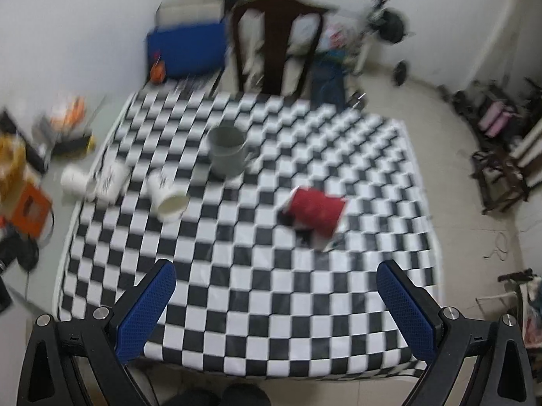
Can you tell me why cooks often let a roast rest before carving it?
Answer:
Resting helps the meat hold on to its juices when it is cut.
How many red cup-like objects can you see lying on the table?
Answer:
There is one red cup-like object on the table.
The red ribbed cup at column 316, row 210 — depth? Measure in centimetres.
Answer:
44.5
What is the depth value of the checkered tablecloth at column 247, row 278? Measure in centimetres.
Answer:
43.4
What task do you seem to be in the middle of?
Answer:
I seem to be about to pick up or rearrange the cups on the table.
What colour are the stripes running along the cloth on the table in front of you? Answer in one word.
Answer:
Checkered
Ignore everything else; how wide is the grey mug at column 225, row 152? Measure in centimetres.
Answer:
9.1
